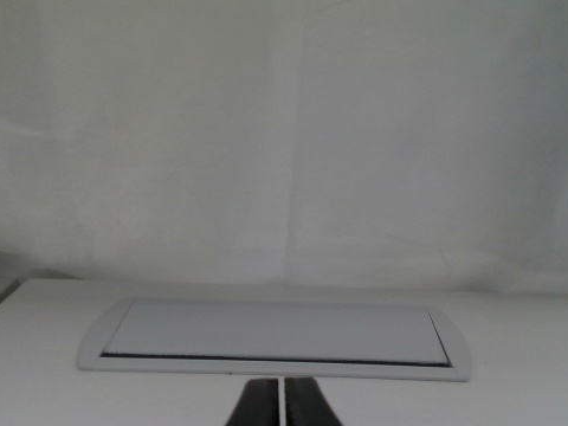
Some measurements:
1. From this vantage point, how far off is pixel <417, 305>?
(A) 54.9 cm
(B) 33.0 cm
(A)
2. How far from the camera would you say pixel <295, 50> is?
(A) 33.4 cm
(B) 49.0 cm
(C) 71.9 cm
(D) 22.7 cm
(B)
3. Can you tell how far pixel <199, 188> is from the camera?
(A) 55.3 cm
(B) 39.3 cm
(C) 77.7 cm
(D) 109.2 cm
(A)
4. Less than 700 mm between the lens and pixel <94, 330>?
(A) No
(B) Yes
(B)
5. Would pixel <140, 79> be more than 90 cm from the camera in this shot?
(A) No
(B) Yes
(A)
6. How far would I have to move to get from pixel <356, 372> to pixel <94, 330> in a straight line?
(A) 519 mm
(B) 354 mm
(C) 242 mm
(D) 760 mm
(C)
